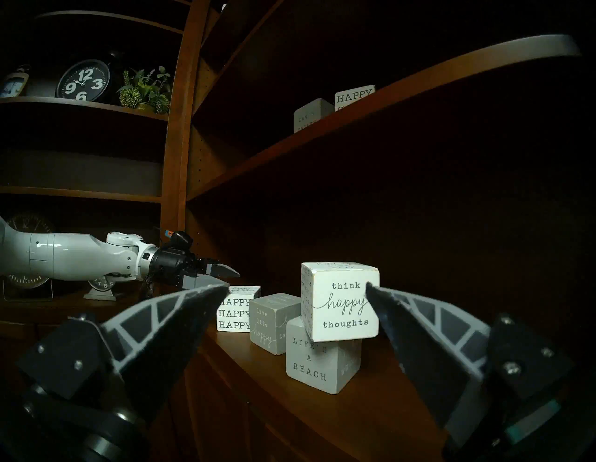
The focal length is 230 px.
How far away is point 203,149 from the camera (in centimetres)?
68.2

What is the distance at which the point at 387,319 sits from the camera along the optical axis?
0.310ft

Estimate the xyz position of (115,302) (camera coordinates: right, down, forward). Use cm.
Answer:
(-51.1, 21.5, 57.3)

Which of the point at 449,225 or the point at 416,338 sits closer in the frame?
the point at 416,338

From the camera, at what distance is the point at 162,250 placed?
455mm

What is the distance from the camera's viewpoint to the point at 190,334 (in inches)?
3.36

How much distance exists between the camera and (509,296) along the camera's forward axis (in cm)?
27.8

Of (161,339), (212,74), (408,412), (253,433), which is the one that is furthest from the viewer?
(212,74)

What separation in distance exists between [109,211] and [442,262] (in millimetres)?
1015

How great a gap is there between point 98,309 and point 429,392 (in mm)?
744

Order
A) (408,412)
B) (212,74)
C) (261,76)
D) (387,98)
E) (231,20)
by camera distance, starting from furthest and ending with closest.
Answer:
(212,74), (231,20), (261,76), (408,412), (387,98)

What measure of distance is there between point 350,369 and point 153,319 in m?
0.281

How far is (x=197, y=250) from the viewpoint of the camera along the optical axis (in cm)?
66.5

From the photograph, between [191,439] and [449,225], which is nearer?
[449,225]

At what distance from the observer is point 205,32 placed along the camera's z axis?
685 millimetres

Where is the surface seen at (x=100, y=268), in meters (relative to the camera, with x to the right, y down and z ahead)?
(-0.372, 0.080, 0.384)

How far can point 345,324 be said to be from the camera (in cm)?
23.4

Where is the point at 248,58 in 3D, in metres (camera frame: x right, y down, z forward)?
(-0.092, -0.337, 0.415)

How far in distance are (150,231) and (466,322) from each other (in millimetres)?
999

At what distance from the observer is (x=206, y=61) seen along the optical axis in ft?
2.255

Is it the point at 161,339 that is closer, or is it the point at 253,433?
the point at 161,339

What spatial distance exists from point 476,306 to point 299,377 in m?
0.293

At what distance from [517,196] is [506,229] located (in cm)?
5.2
